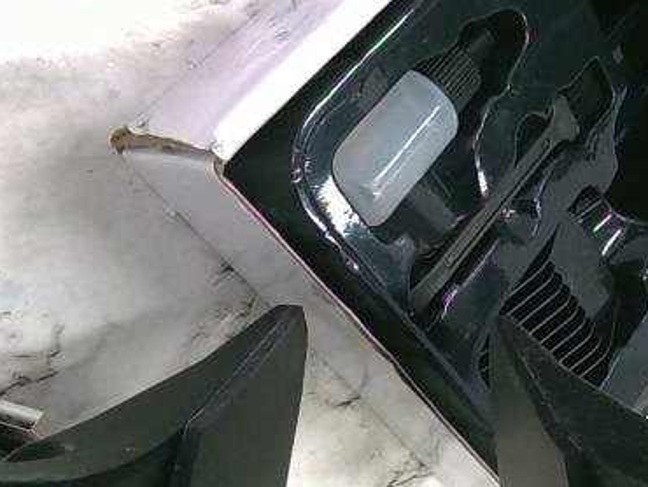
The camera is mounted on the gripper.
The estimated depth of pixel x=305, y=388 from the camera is 202 mm.
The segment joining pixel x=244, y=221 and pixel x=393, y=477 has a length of 128 mm.
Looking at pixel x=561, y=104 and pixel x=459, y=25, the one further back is pixel x=561, y=104.
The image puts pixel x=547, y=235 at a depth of 170 mm.
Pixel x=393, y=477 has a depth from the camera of 223 mm.
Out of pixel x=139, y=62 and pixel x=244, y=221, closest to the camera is pixel x=244, y=221.
